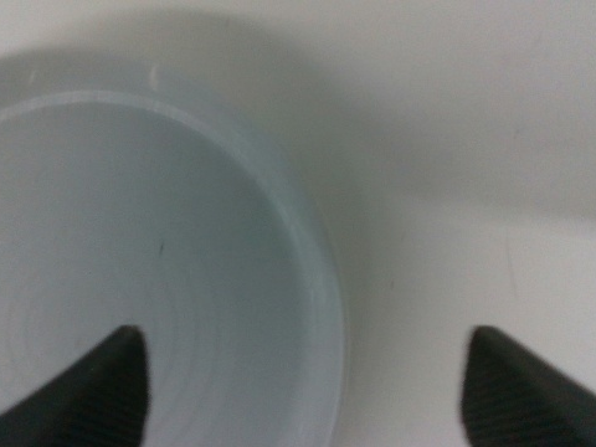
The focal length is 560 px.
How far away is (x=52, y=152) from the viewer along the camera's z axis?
19.0 cm

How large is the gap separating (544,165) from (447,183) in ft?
0.09

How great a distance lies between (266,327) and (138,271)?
0.05m

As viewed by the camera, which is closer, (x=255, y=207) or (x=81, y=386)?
(x=81, y=386)

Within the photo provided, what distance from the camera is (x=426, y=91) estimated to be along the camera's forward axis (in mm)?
176

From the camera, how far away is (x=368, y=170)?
0.576 feet

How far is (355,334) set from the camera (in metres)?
0.17

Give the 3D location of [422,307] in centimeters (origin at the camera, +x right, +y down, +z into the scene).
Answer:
(3.7, 2.5, 16.8)

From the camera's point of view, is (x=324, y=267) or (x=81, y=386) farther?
(x=324, y=267)

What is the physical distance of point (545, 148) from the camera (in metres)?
0.17

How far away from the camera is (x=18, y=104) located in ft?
0.64

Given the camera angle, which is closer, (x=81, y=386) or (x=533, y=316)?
(x=81, y=386)

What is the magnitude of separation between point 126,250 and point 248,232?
4.1 cm

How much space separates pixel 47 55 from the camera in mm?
197

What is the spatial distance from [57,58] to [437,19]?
0.427 ft

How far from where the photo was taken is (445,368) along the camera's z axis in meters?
0.16

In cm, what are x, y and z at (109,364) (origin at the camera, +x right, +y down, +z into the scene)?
(-3.3, 2.4, 9.6)
